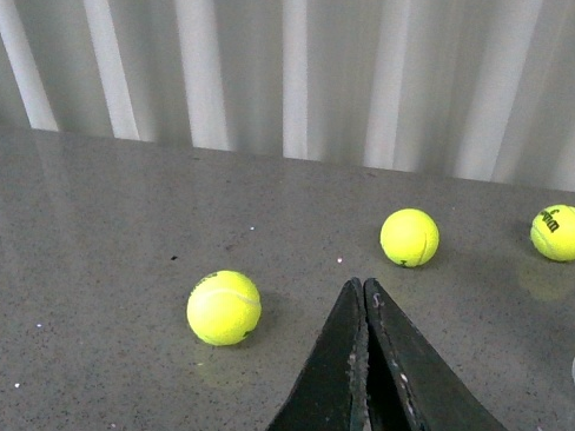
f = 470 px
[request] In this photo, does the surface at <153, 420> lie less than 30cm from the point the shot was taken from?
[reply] No.
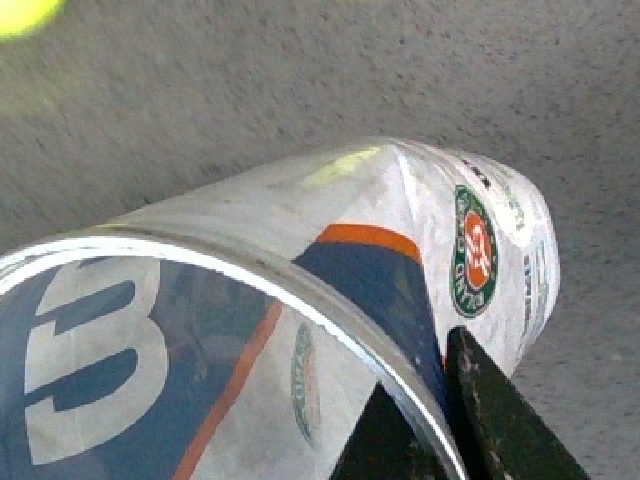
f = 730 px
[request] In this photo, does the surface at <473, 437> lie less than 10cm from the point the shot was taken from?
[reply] Yes.
